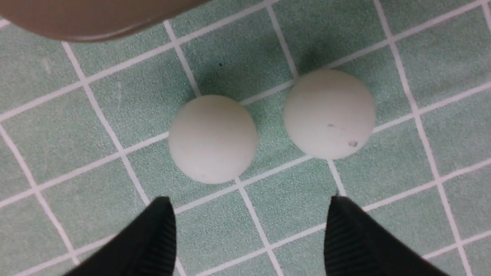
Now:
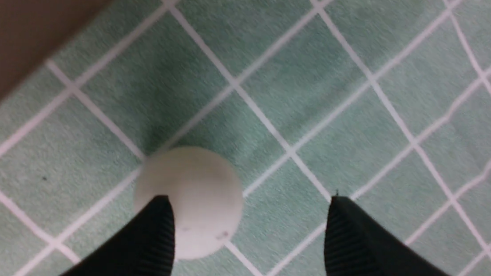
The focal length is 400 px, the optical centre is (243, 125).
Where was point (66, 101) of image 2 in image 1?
[258, 11]
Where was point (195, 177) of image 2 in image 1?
[344, 93]
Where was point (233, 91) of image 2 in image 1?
[387, 45]
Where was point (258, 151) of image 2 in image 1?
[387, 104]
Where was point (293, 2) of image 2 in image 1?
out of view
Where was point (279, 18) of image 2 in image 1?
out of view
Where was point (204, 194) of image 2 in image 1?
[348, 108]
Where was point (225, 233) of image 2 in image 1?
[355, 143]
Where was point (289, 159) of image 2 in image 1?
[412, 119]
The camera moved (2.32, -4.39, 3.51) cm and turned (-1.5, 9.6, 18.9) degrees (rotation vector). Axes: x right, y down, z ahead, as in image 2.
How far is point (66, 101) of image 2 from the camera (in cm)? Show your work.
In image 1: (258, 11)
Lens distortion: small
With the camera's turn undone = (258, 11) rotated by (1.5, -9.6, -18.9) degrees = (151, 10)
Disparity in y = 10 - 101 = -91 px
Pixels from centre = 10 - 125 = -115 px
Depth = (focal length * move down - pixels from centre * move ahead) / disparity = (400 * (-4.39) - (-115) * 3.51) / (-91) = (-1756 - (-403.65)) / (-91) = -1352.35 / (-91) = 14.9 cm
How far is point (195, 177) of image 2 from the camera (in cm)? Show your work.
In image 1: (344, 93)
Lens distortion: small
With the camera's turn undone = (344, 93) rotated by (1.5, -9.6, -18.9) degrees = (259, 64)
Disparity in y = 64 - 177 = -113 px
Pixels from centre = 64 - 125 = -61 px
Depth = (focal length * move down - pixels from centre * move ahead) / disparity = (400 * (-4.39) - (-61) * 3.51) / (-113) = (-1756 - (-214.11)) / (-113) = -1541.89 / (-113) = 13.6 cm
